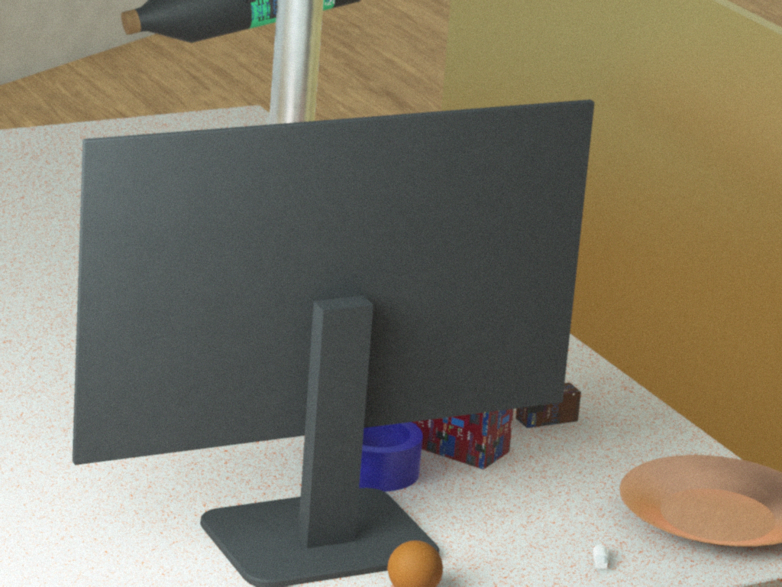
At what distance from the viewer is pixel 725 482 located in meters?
3.109

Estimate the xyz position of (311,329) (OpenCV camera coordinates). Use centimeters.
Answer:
(-8.0, 3.7, 281.5)

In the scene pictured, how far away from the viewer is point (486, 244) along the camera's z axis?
2.867 m

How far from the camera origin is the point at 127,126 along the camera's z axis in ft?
13.464

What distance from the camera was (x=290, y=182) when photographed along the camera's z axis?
2741mm

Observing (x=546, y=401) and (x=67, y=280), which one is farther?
(x=67, y=280)

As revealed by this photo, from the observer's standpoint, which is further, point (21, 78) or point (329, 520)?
point (21, 78)

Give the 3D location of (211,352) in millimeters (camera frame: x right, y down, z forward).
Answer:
(-180, 59, 2777)

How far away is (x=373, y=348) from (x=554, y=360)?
0.722ft

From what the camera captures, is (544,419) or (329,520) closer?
(329,520)

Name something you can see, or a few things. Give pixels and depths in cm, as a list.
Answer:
- monitor (323, 302): 280.2 cm
- ball (415, 565): 279.4 cm

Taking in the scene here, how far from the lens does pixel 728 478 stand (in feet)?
10.214

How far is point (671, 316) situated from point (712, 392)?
135 mm

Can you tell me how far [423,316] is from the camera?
112.94 inches

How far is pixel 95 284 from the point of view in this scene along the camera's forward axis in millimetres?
2692

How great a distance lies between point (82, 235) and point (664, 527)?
735 millimetres

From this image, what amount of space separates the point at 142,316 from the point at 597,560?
560mm

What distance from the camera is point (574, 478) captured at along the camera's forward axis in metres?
3.110
